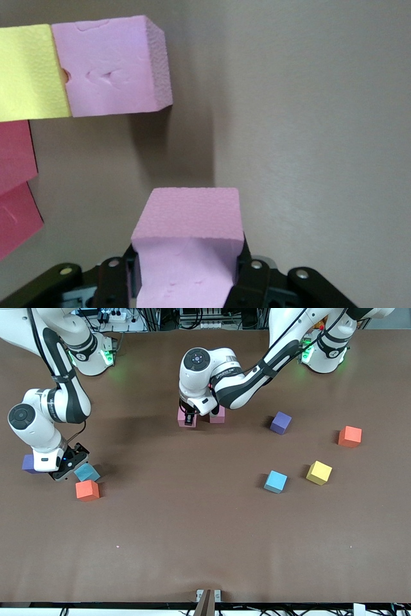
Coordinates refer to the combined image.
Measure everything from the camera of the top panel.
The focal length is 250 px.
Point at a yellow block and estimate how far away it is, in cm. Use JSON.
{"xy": [29, 73], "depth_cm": 16.4}
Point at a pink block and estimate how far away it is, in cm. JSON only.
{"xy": [190, 244], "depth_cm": 12.0}
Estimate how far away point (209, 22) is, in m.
0.202
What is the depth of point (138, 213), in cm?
25.9
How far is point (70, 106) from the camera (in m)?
0.172
